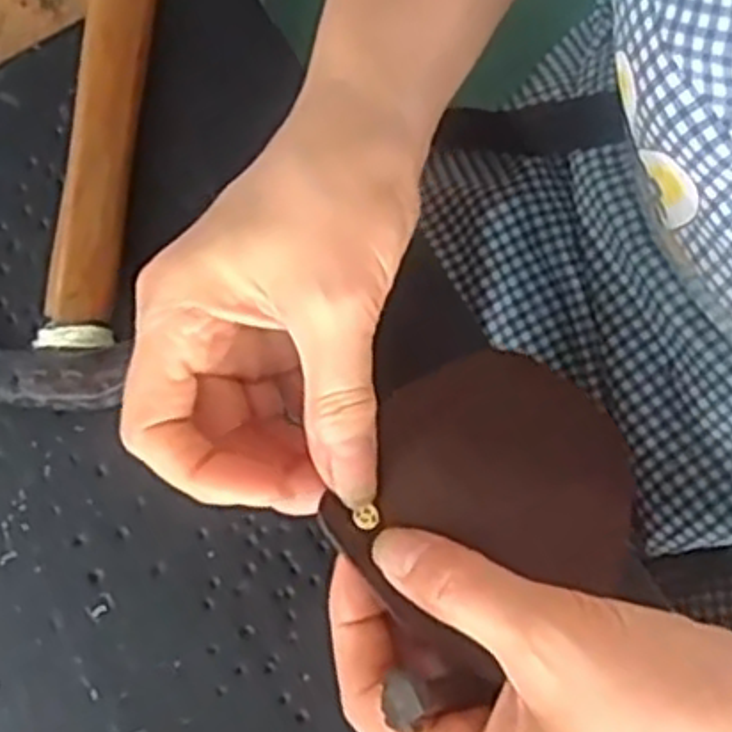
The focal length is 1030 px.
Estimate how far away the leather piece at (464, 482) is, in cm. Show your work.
Edge pixels: (439, 366), (617, 595)
Physical size ≈ 9.1 cm
Size in the image = sqrt((617 - 439)^2 + (595 - 366)^2) = 290 px
Depth = focal length * physical size / size in the image = 1030 * 9.1 / 290 = 32.3 cm
